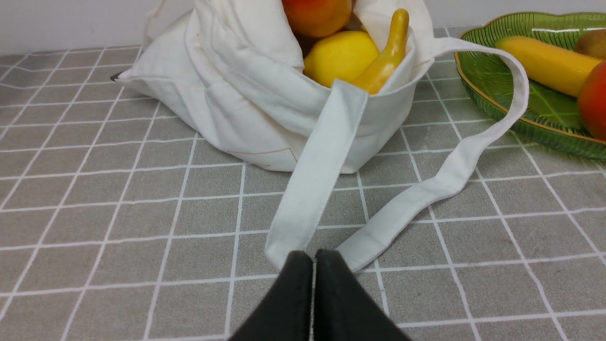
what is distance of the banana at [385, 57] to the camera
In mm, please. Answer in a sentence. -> It's roughly 322 mm from the lens.
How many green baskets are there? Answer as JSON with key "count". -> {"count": 1}
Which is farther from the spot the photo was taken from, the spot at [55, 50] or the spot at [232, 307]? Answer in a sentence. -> The spot at [55, 50] is further.
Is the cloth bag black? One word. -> No
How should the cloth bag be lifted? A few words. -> Gently, by its straps
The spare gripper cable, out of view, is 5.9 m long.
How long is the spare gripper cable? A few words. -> 5.9 m
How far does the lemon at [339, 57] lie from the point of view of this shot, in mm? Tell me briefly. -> Maybe 349 mm.
